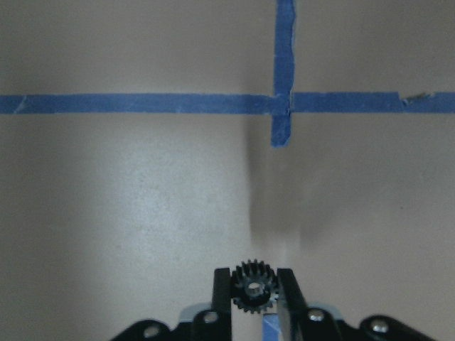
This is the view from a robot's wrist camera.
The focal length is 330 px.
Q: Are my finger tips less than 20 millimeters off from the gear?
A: yes
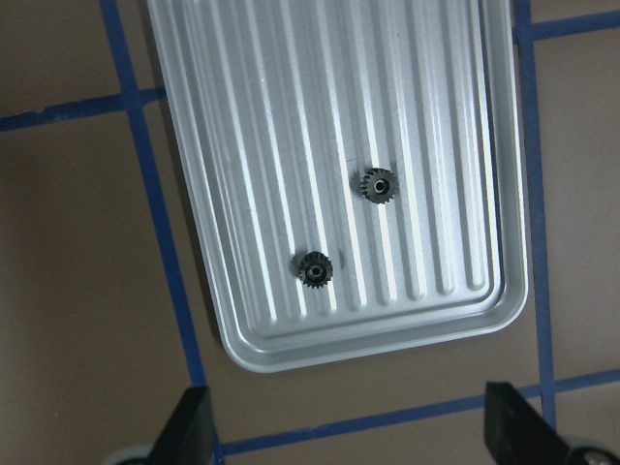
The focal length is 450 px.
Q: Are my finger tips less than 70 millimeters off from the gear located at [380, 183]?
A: no
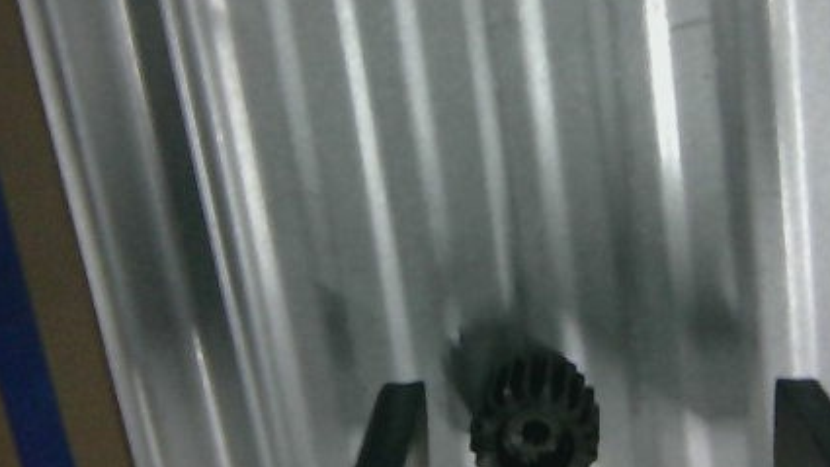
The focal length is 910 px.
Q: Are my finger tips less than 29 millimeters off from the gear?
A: yes
